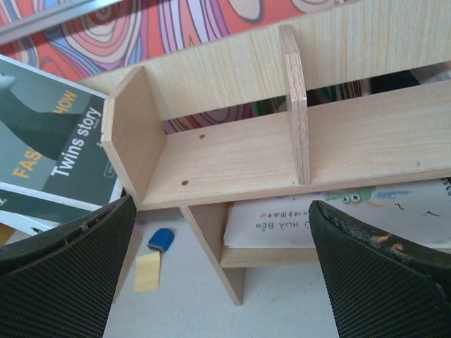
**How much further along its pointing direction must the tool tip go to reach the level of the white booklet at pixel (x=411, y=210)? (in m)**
0.093m

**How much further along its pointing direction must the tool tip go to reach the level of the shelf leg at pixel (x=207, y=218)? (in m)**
0.097m

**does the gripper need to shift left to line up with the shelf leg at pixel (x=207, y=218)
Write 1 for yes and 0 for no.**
1

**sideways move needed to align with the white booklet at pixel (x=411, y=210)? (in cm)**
22.0cm right

